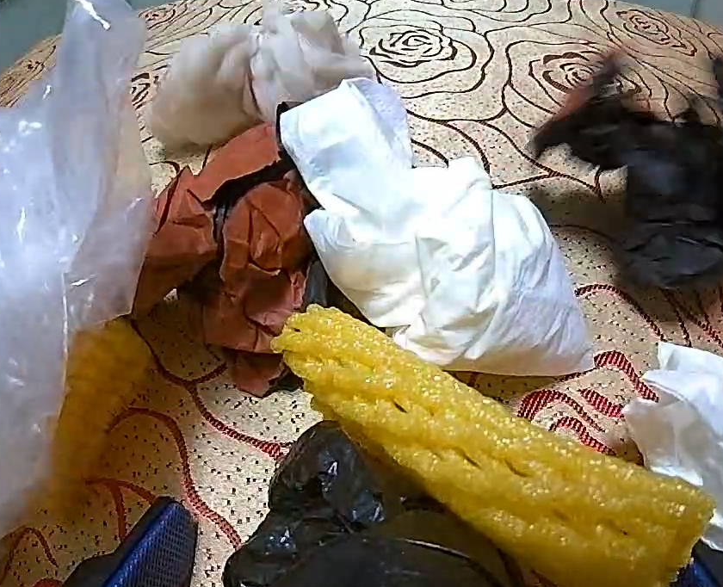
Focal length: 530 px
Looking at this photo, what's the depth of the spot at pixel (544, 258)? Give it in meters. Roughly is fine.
0.11
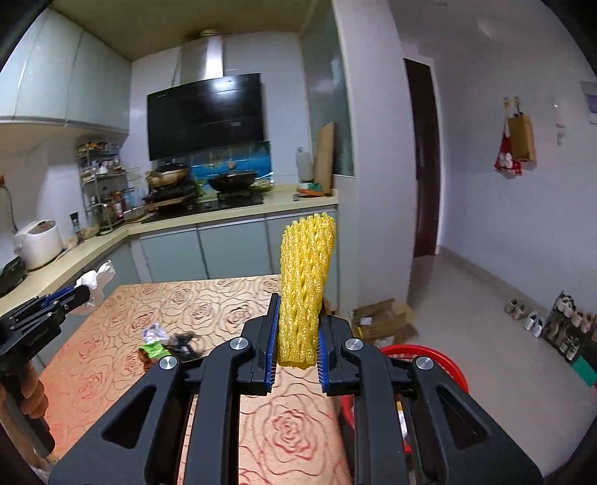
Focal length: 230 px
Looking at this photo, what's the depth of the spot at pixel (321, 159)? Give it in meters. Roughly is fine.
1.25
